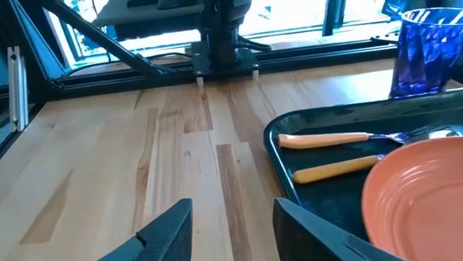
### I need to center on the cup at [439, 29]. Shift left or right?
Right

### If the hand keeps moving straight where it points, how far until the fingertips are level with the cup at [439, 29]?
28.7 cm

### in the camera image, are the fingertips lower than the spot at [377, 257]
No

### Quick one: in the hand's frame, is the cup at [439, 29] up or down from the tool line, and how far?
8.3 cm up

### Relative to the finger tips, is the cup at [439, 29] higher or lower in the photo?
Higher

